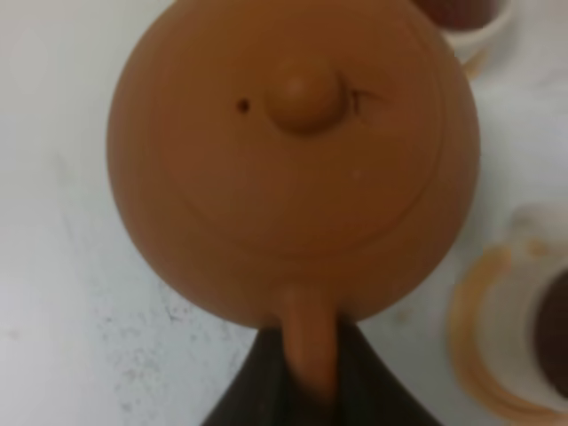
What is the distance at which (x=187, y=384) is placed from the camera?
198mm

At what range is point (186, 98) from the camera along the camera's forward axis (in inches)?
5.34

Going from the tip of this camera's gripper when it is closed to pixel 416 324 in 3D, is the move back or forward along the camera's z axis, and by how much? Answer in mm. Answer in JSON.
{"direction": "forward", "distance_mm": 91}

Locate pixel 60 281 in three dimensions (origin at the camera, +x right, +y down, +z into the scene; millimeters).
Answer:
(-81, 24, 197)

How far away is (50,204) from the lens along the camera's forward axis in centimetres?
19.9

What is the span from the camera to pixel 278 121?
5.30 inches

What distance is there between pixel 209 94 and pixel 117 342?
0.348 feet

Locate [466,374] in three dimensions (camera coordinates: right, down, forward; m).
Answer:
(0.069, 0.061, 0.208)

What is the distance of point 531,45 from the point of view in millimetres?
233

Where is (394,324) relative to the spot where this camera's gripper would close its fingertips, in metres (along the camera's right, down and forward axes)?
(0.040, 0.013, 0.090)

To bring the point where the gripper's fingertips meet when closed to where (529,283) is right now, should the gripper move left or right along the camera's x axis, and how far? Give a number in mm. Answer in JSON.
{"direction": "right", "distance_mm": 82}

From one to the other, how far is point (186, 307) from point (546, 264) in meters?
0.129

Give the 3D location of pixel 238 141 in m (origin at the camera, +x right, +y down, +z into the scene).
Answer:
(-0.012, -0.018, 0.132)

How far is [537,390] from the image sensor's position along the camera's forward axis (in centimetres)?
19.1

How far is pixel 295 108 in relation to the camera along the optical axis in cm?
13.4

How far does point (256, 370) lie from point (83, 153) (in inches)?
5.38

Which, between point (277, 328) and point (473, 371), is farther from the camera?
point (473, 371)

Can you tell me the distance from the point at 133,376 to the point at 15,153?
9.2 centimetres

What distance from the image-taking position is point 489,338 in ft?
0.663

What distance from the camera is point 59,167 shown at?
0.658ft

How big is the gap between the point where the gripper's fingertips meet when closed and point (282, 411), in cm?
2.6

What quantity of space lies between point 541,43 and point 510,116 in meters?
0.036

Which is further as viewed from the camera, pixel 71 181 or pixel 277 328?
pixel 71 181

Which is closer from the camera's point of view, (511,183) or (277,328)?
(277,328)

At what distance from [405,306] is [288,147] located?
10.5cm
